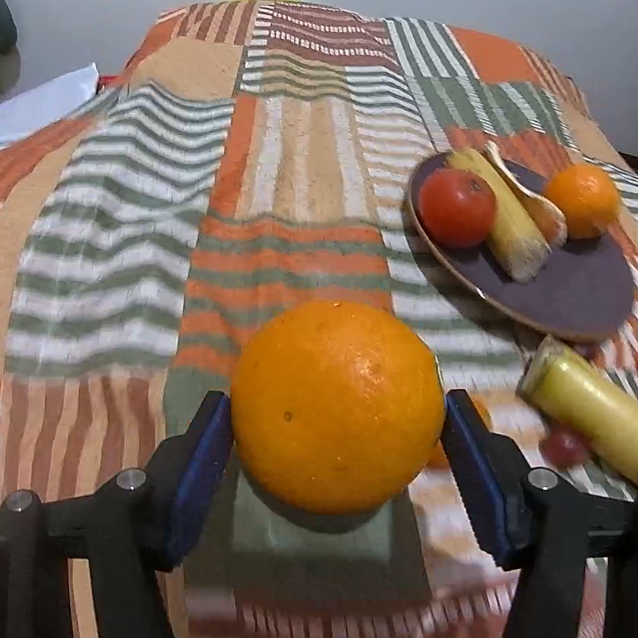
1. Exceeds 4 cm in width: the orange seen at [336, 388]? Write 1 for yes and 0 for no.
1
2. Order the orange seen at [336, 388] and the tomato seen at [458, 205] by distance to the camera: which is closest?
The orange is in front.
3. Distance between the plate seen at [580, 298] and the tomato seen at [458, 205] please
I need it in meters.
~0.119 m
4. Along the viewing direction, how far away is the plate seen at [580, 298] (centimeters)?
I'd estimate 25.7 cm.
